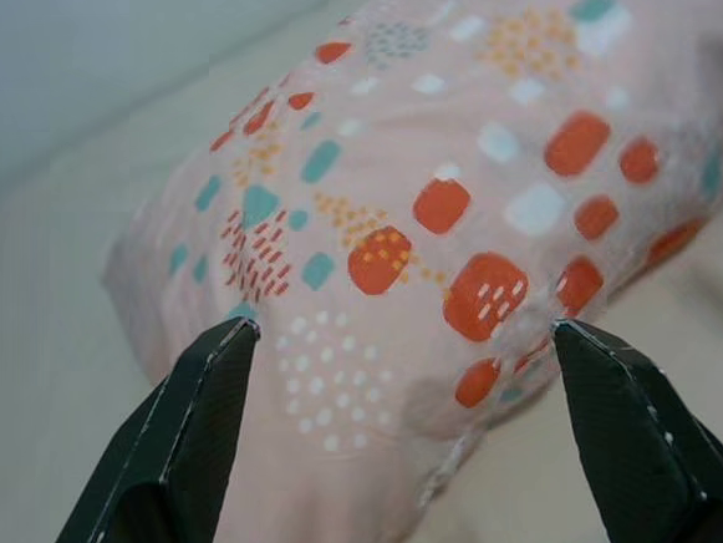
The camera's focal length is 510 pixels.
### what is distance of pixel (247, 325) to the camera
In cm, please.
Approx. 10.8 centimetres

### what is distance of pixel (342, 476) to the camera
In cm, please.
Approx. 25.2 centimetres

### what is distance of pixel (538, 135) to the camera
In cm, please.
Approx. 27.3 centimetres

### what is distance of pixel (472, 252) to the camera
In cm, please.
Approx. 26.2 centimetres

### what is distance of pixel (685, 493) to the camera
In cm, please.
Approx. 6.6 centimetres

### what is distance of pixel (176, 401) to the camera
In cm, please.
Approx. 7.9 centimetres

